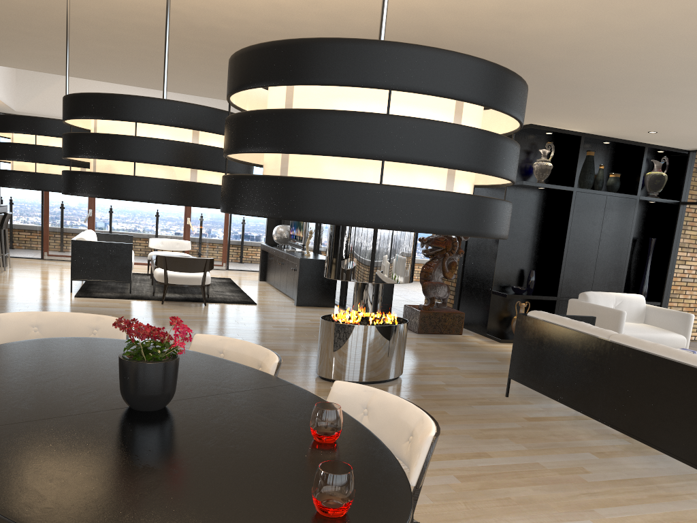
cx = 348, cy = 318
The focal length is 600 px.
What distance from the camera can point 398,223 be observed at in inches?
34.8

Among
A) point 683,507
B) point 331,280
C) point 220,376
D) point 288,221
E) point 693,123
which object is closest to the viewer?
point 220,376

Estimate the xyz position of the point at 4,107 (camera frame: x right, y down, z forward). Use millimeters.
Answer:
(-6071, -3724, 10603)

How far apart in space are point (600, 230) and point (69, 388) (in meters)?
7.44

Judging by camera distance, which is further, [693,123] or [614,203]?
[614,203]

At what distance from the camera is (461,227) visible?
3.03ft

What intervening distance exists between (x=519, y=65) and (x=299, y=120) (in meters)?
4.51

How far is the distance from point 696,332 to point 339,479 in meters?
8.21

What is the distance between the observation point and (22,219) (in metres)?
11.8

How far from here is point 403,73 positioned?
2.77 feet

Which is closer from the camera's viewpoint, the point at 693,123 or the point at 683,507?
the point at 683,507

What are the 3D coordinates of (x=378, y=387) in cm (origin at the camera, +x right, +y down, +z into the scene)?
(26, 59, 520)

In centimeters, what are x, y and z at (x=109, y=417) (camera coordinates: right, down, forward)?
(-72, 30, 181)

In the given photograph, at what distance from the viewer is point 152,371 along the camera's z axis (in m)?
1.84

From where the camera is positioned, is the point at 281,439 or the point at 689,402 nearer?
the point at 281,439

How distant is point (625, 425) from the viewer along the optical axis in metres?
4.00

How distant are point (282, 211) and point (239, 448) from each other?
0.94m

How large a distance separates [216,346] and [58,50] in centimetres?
451

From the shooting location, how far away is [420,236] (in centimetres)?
844

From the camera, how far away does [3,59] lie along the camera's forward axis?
6.47 metres

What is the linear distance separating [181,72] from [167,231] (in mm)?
8672

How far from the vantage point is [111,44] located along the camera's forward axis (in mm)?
5370

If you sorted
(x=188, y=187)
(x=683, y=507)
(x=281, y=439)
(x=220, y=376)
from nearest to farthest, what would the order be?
(x=188, y=187) → (x=281, y=439) → (x=220, y=376) → (x=683, y=507)
